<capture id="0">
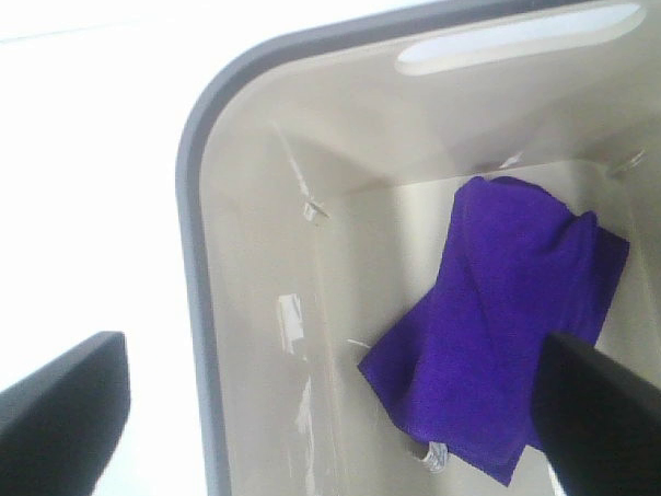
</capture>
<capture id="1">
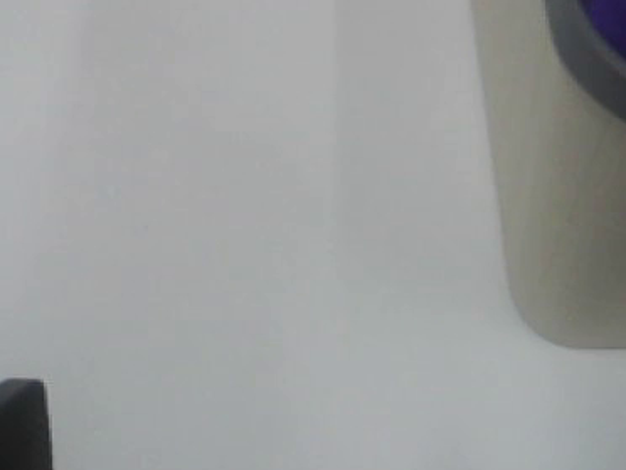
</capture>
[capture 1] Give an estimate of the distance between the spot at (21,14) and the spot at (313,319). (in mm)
269 millimeters

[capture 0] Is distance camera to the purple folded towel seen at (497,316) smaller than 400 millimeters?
yes

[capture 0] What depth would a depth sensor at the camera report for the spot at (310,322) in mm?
347 millimeters

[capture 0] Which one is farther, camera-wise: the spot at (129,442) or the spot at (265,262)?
the spot at (129,442)

